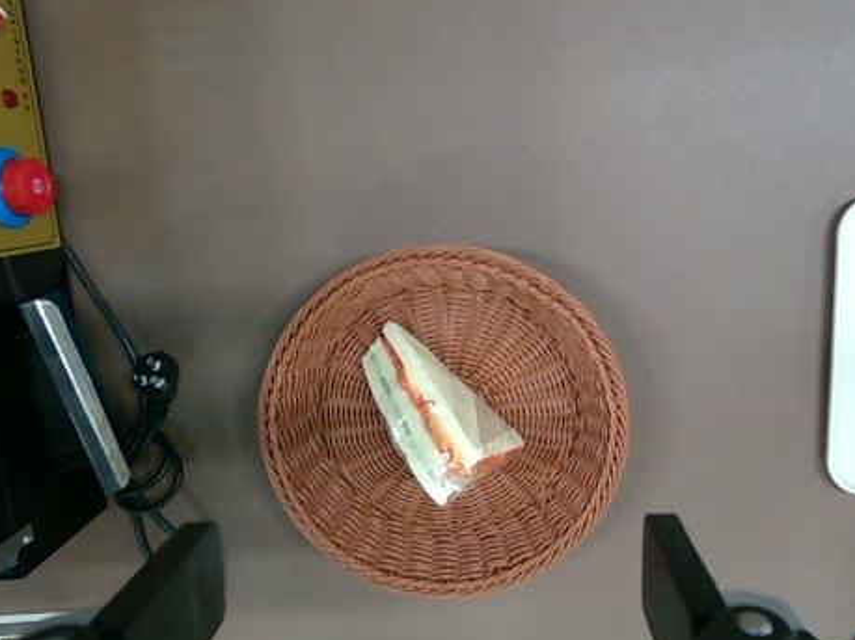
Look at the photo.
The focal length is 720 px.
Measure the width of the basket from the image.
Around 290 mm across.

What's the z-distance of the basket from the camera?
Looks like 605 mm.

